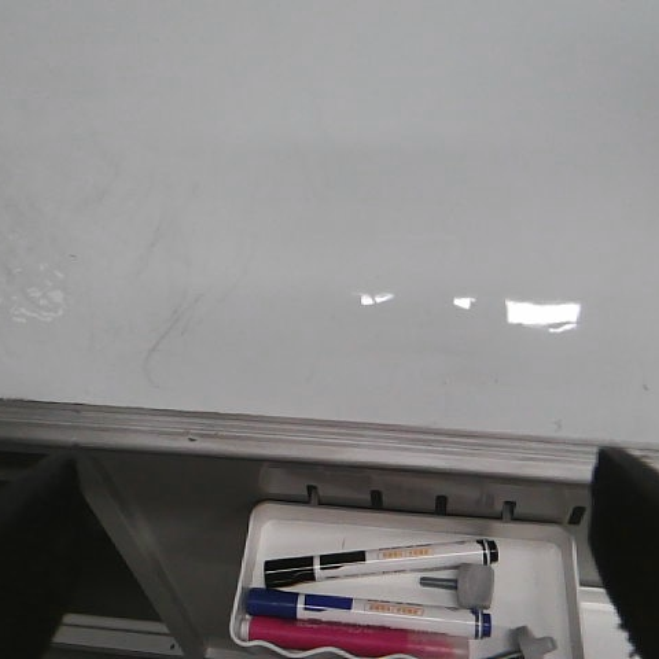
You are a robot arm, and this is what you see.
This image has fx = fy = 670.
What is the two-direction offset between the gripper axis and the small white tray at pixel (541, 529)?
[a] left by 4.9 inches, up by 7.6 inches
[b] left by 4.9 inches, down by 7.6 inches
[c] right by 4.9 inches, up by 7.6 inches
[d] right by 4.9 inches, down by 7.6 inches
d

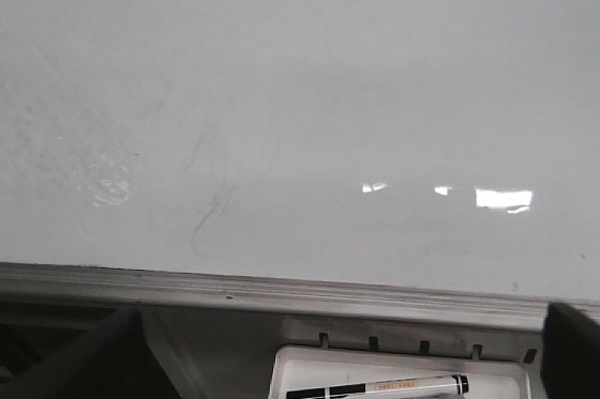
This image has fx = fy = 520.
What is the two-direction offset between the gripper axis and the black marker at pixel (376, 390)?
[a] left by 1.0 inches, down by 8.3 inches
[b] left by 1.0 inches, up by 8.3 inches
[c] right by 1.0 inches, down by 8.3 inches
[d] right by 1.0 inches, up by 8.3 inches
c

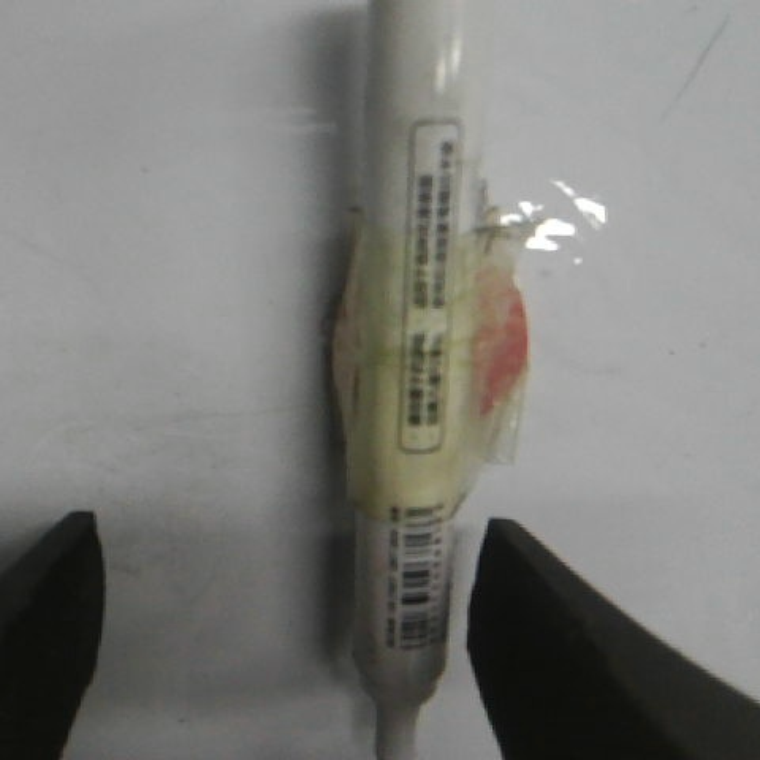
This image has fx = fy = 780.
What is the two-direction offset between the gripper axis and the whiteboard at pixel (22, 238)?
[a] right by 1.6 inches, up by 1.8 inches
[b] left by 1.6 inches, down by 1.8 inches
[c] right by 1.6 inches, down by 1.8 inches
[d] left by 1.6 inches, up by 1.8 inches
d

